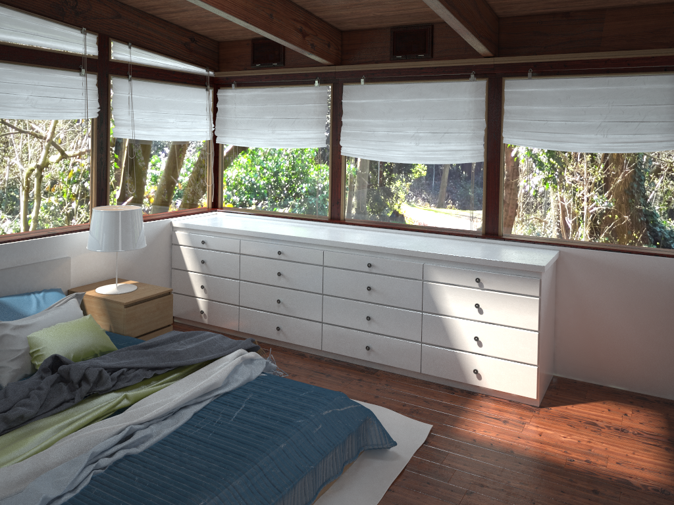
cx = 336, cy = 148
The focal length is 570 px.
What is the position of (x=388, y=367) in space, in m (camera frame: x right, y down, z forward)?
(0.36, 1.53, 4.02)

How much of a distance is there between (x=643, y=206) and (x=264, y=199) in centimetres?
313

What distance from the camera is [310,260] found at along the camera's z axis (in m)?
4.29

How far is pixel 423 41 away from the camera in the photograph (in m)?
4.66

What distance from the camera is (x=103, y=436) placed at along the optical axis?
93.4 inches

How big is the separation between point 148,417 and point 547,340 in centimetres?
253

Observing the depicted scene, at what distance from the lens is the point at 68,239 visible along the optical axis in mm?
4127

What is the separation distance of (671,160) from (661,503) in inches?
80.8

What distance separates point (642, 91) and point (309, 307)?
2.76m

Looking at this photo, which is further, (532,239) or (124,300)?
(532,239)

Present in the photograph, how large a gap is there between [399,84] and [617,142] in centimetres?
165

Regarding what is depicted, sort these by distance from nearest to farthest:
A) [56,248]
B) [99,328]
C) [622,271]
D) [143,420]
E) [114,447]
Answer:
1. [114,447]
2. [143,420]
3. [99,328]
4. [622,271]
5. [56,248]

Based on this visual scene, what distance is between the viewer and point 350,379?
3.88 m

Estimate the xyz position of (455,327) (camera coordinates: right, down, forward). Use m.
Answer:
(0.77, 1.17, 3.75)

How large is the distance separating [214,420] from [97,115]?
2.65 m

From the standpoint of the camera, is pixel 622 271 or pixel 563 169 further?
pixel 563 169

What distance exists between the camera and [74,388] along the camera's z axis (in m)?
2.71

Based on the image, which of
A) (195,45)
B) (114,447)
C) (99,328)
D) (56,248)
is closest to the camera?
(114,447)

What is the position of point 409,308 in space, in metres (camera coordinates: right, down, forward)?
(0.49, 1.09, 3.91)

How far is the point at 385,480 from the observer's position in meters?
2.72

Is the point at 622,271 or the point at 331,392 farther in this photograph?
the point at 622,271

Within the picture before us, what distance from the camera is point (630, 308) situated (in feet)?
12.4

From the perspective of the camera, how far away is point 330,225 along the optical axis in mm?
4890
